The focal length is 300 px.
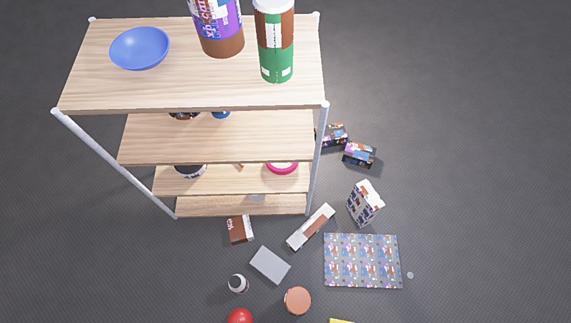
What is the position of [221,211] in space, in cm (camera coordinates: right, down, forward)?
(-20.4, 15.9, 96.2)

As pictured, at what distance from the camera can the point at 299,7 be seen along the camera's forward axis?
4.696 ft

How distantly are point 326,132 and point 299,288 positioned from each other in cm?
52.5

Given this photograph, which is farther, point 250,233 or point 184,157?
point 250,233

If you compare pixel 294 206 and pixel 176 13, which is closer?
pixel 294 206

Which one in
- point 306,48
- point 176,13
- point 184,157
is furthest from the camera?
point 176,13

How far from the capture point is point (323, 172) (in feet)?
3.40

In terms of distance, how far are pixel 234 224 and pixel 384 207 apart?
478 mm

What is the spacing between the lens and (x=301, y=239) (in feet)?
2.93

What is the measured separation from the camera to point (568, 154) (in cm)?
105.8

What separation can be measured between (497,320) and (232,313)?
0.72 metres

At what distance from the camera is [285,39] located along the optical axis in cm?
41.0

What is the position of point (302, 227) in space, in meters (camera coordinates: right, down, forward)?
(0.051, 0.199, 0.909)

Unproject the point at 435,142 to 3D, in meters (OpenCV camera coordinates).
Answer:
(0.538, -0.069, 1.086)

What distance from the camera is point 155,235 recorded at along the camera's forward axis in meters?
0.94

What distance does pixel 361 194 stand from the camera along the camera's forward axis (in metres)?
0.82

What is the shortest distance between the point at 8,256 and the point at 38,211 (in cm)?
14.7

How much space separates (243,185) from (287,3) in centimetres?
51.5

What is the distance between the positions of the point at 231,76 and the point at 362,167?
26.30 inches

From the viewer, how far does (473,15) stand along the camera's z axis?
139.3 centimetres

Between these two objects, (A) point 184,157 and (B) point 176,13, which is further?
(B) point 176,13

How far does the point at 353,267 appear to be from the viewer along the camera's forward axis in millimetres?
884

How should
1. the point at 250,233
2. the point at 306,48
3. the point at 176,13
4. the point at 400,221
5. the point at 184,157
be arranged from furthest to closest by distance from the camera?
the point at 176,13, the point at 400,221, the point at 250,233, the point at 184,157, the point at 306,48
